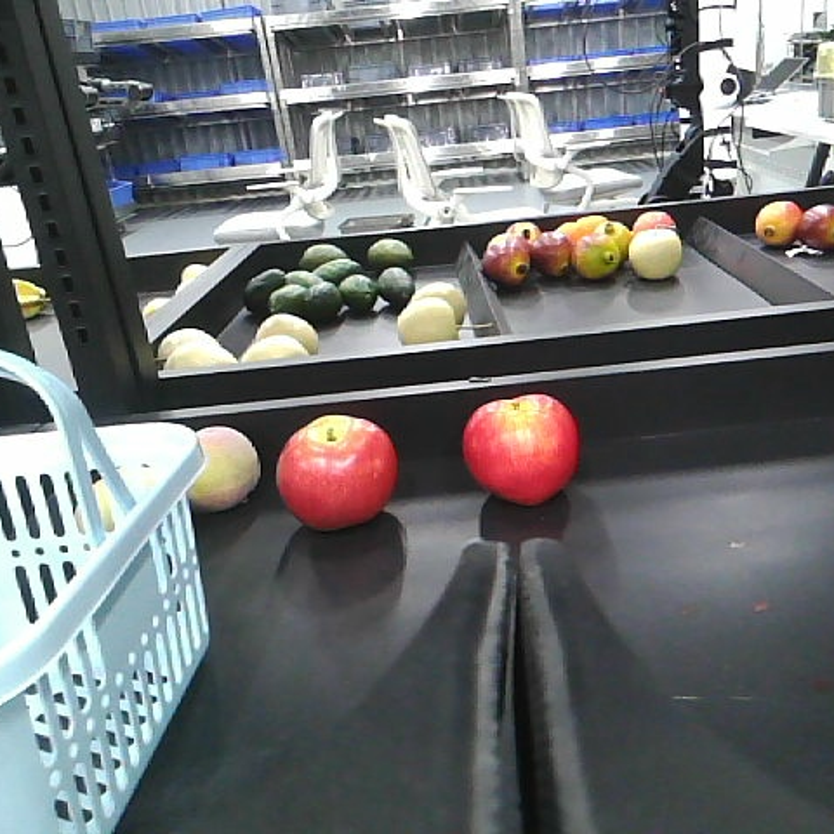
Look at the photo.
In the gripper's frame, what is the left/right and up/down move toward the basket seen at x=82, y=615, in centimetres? 18.7 cm to the left, 16.0 cm down.
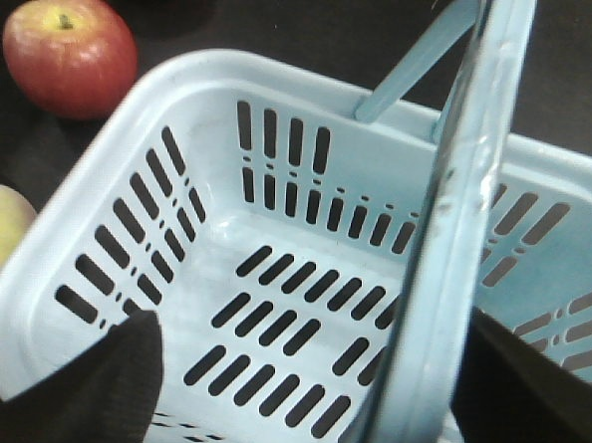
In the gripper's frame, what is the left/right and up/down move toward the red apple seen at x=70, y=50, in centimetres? 17.0 cm to the left, 5.2 cm up.
